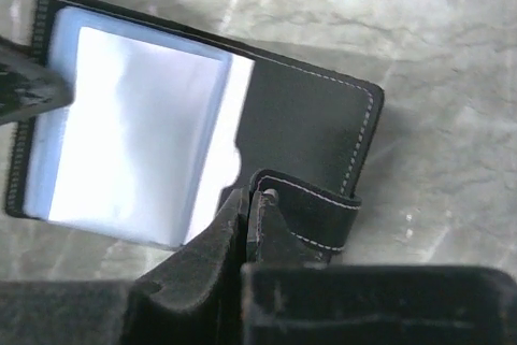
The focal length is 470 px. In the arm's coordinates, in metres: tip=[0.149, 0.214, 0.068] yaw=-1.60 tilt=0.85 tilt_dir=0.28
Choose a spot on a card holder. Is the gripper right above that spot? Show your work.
Card holder: pixel (291, 112)
Spot straight below the gripper: (300, 184)
Error right in the picture ≈ -0.004 m
Error up in the picture ≈ 0.030 m
Picture right, in the arm's axes = (cos(yaw), sin(yaw)) = (cos(-1.60), sin(-1.60)) = (-0.029, -1.000)
Picture up, in the arm's axes = (-sin(yaw), cos(yaw)) = (1.000, -0.029)
Move = error right × picture right + error up × picture up = -0.004 × (-0.029, -1.000) + 0.030 × (1.000, -0.029) = (0.030, 0.003) m
Goal = tip + move = (0.149, 0.214) + (0.030, 0.003) = (0.179, 0.217) m
Length of the move = √(0.030² + 0.003²) = 0.030 m
Lined up (within 0.02 m)? 0.030 ≥ 0.02, so no
